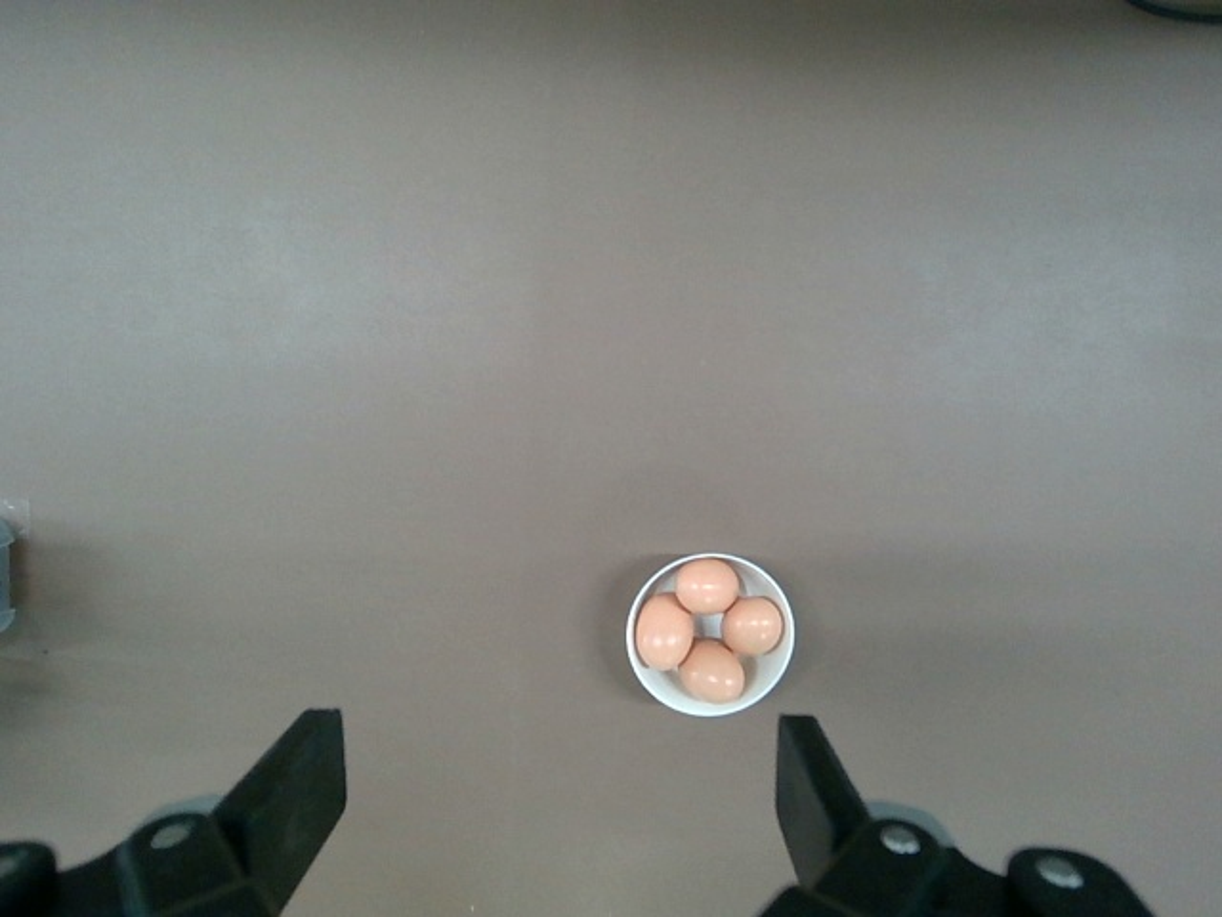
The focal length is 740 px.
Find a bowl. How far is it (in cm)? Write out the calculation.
Pixel: (766, 669)
Edge pixels: (627, 635), (793, 635)
Apparent size = 793 - 627 = 166 px
True size ≈ 11.8 cm
Depth = focal length * true size / apparent size = 740 * 11.8 / 166 = 52.6 cm
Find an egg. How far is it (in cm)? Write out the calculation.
Pixel: (711, 673)
Edge pixels: (680, 670), (743, 670)
Apparent size = 743 - 680 = 63 px
True size ≈ 4.3 cm
Depth = focal length * true size / apparent size = 740 * 4.3 / 63 = 50.5 cm
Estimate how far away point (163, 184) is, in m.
0.528
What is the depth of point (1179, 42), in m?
0.526
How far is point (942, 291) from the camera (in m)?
0.542
